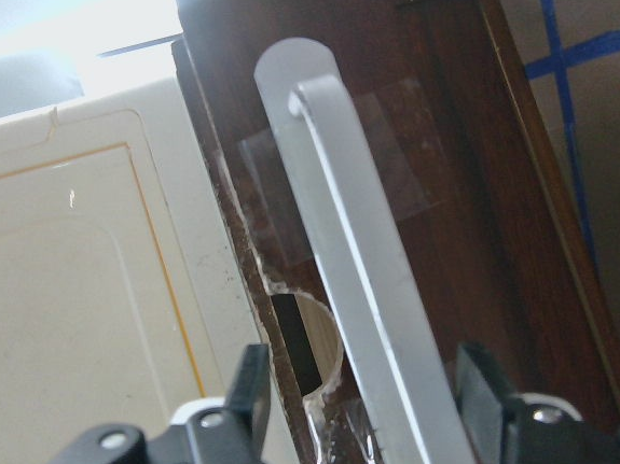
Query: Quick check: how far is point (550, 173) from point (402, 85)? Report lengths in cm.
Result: 17.3 cm
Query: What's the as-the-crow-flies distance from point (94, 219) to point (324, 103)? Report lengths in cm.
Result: 19.6 cm
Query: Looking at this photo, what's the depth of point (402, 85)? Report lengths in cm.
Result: 17.6 cm
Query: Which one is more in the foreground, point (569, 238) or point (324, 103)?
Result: point (324, 103)
